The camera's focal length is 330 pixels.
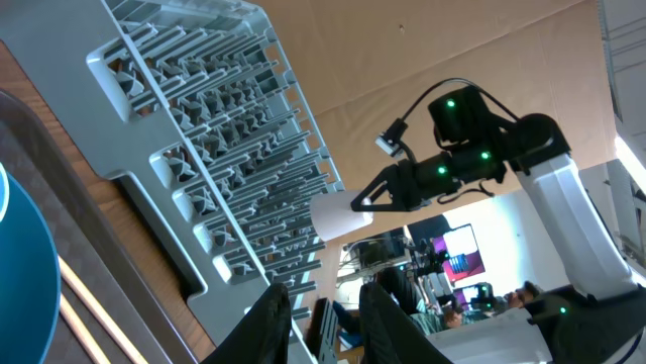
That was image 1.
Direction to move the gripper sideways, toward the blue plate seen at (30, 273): left.
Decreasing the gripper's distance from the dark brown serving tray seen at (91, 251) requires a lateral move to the left.
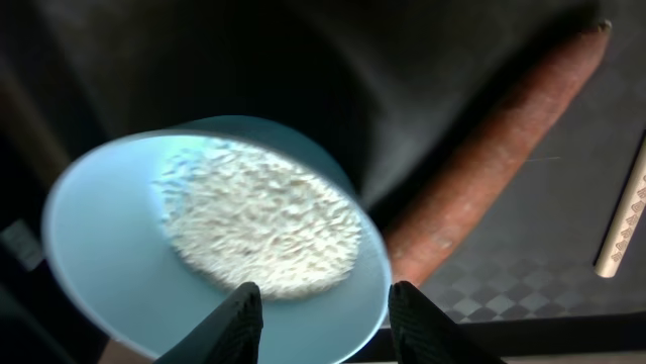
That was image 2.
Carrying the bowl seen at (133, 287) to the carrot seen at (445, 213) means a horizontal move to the right in the frame.
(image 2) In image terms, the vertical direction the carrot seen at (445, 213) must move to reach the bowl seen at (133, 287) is down.
